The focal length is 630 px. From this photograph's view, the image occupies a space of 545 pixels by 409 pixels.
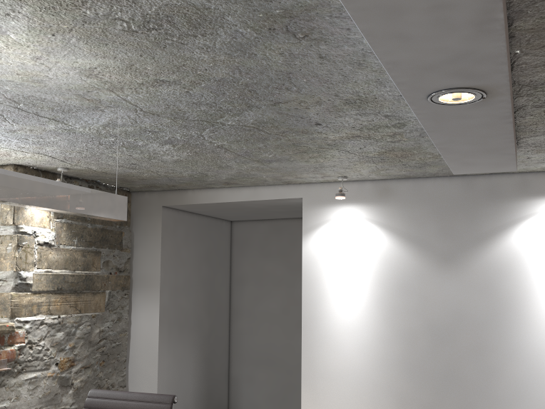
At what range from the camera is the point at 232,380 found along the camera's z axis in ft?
21.6

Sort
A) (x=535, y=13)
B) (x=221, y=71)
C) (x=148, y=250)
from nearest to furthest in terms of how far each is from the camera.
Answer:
(x=535, y=13)
(x=221, y=71)
(x=148, y=250)

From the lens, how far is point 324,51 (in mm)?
2221

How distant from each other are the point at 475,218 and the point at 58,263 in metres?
3.08

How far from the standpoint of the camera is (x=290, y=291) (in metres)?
6.46

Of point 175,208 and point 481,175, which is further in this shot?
point 175,208

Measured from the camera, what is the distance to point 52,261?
468cm

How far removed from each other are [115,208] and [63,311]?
2.22 meters

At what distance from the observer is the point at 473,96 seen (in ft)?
7.34

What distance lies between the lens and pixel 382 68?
93.3 inches

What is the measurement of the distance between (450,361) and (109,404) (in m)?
2.55

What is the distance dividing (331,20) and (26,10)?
91cm

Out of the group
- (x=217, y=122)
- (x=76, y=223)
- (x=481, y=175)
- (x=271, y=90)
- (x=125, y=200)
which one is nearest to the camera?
(x=271, y=90)

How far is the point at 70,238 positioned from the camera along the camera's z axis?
192 inches

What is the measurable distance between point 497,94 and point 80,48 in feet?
4.80

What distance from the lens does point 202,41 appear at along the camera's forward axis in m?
2.15

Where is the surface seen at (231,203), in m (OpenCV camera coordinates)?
(-0.35, 0.00, 5.42)

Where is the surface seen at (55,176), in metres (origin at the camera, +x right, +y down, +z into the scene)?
(-1.59, -0.20, 4.77)

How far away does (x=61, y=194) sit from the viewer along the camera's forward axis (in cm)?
255

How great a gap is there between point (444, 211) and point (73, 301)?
9.44 feet

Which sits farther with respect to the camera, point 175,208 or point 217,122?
point 175,208

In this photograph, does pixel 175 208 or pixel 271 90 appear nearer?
pixel 271 90

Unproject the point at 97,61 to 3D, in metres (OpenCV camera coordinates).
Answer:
(-0.64, -0.52, 2.37)
